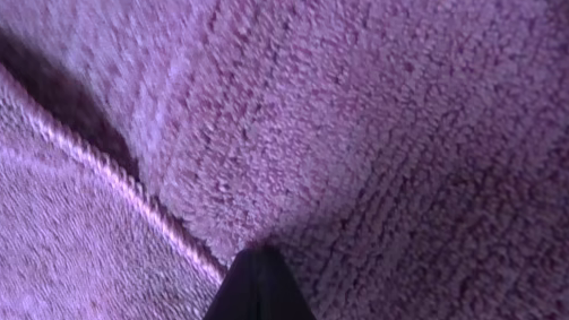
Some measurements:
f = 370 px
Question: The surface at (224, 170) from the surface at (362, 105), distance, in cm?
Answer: That's roughly 3.5cm.

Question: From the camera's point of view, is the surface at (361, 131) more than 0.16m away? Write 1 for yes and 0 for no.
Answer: 0

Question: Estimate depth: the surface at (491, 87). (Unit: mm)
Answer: Somewhere near 76mm.

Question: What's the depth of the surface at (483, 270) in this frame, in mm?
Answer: Around 86mm.

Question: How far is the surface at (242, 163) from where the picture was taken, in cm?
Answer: Depth: 8.6cm.

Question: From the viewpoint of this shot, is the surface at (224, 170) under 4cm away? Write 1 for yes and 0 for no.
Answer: 0

